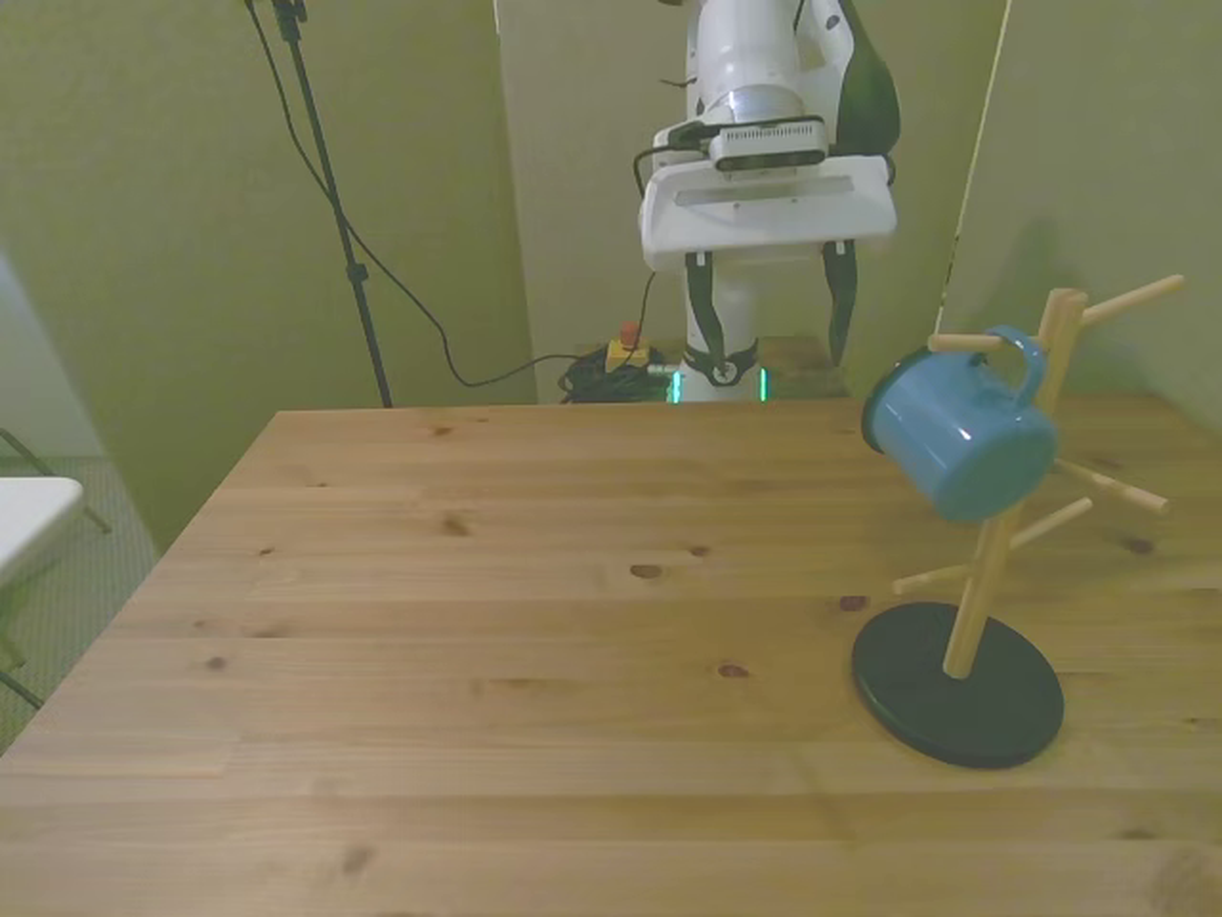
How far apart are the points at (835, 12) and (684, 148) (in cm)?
27.3
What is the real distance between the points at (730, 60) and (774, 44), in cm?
3.6
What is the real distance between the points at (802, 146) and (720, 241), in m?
0.103
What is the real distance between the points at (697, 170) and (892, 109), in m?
0.213
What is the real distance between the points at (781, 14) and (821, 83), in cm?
8.2
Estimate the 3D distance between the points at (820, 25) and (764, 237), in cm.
30.0
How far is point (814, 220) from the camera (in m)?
0.582
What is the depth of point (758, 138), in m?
0.588
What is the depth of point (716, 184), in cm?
60.3
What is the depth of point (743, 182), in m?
0.601
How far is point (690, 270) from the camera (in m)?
0.601
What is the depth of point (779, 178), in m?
0.598
